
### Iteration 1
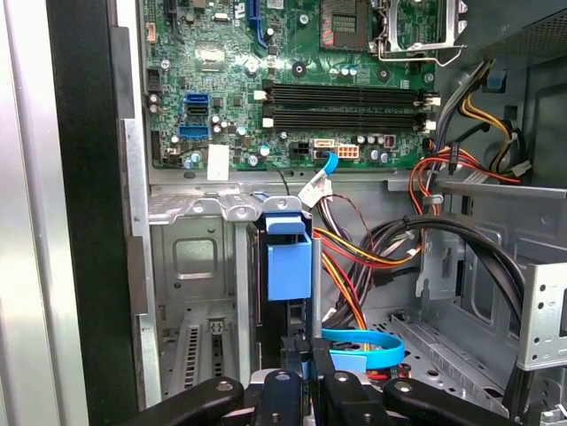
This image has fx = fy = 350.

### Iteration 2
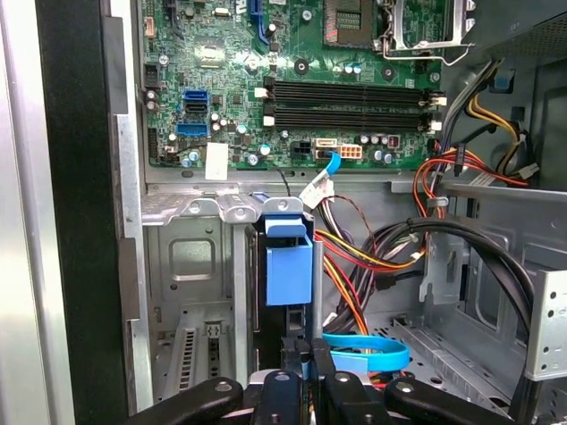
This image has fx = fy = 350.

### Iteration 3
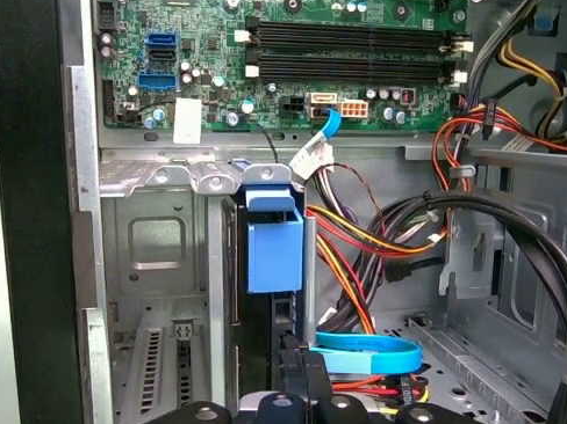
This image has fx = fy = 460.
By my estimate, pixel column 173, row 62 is 28 cm from the camera.
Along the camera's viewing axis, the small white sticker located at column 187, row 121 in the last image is 23 cm out.
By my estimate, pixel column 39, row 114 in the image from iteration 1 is 12 cm from the camera.
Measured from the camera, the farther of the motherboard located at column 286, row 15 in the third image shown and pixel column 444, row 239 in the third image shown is pixel column 444, row 239 in the third image shown.
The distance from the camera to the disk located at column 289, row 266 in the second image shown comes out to 15 cm.
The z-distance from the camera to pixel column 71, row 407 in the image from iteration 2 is 13 cm.
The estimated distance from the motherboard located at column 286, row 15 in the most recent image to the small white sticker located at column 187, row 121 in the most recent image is 11 cm.
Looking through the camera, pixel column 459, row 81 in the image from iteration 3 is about 31 cm away.
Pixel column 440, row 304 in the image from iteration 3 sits 37 cm from the camera.
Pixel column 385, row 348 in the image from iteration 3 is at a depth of 22 cm.
